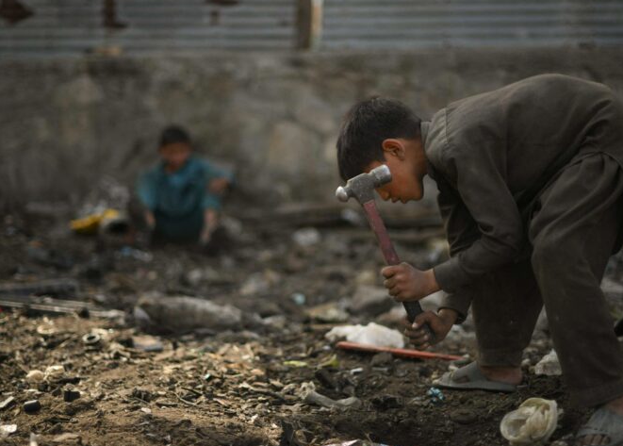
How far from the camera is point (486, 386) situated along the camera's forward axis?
105 inches

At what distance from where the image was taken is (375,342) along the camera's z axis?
3272 mm

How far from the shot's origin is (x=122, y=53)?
20.4 ft

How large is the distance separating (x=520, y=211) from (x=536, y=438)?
28.7 inches

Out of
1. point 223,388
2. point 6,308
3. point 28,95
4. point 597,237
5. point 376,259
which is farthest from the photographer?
point 28,95

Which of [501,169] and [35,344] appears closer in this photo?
[501,169]

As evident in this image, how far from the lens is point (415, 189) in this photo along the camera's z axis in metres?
2.44

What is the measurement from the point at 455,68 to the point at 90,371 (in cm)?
403

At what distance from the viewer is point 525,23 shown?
5.78 meters

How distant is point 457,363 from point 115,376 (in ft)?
4.75

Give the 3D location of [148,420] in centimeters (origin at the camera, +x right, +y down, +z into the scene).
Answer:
(-55, 67, 237)

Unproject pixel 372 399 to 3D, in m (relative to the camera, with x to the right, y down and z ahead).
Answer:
(0.23, 0.67, 2.65)

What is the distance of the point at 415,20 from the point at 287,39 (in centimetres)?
111

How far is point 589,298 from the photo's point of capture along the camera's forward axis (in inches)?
80.3

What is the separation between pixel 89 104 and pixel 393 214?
9.36ft

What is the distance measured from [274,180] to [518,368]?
3.75 metres

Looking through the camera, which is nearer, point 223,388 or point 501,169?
point 501,169

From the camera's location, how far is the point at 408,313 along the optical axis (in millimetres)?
2486

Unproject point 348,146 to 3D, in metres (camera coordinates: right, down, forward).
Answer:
(0.13, -0.27, 2.45)

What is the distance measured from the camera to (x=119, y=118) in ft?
20.2

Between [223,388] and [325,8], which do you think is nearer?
[223,388]

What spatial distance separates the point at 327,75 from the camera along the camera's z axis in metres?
5.92

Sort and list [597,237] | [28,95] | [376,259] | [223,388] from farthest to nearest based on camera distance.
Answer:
[28,95]
[376,259]
[223,388]
[597,237]
